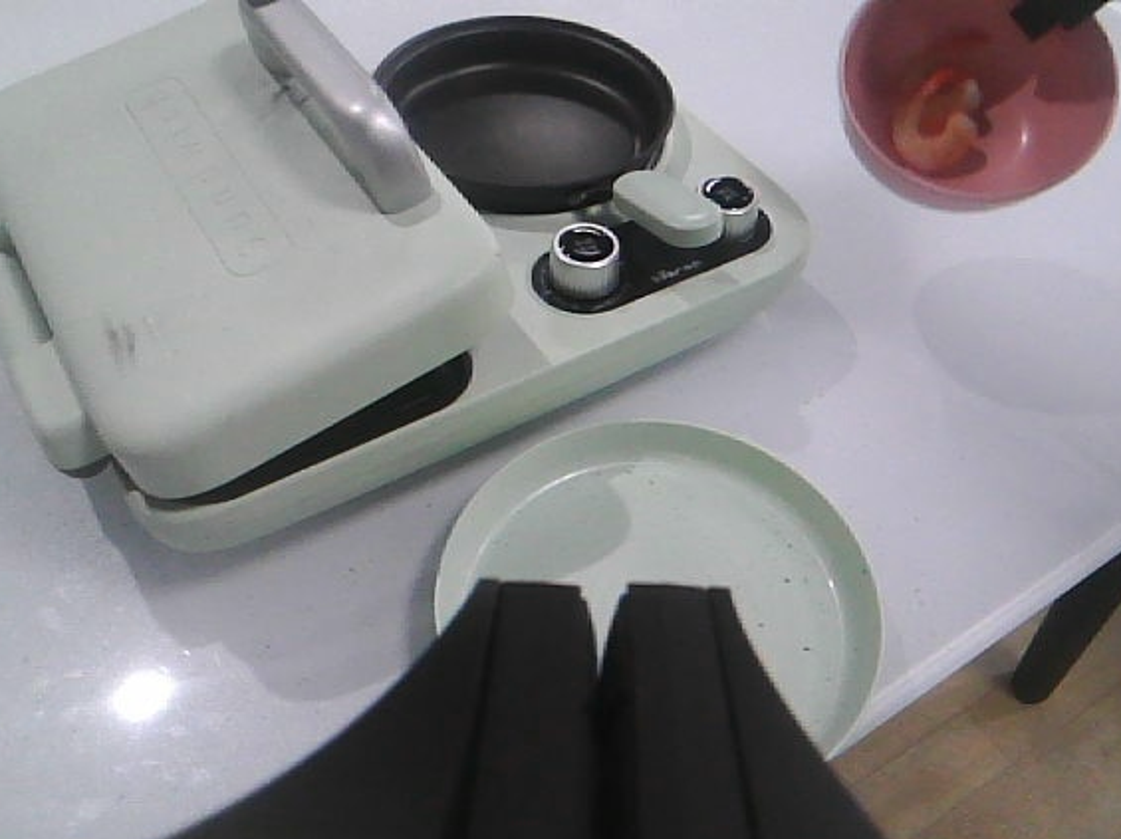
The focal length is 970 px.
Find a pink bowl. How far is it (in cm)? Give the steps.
Pixel: (1050, 90)
Opposite edges: (844, 103), (1114, 103)
Span in pixels = 1114 - 844 = 270 px
Actual span ~ 12.3 cm
Depth = focal length * actual span / span in pixels = 970 * 12.3 / 270 = 44.2 cm
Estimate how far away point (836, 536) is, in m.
0.431
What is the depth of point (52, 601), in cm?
40.8
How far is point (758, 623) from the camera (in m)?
0.414
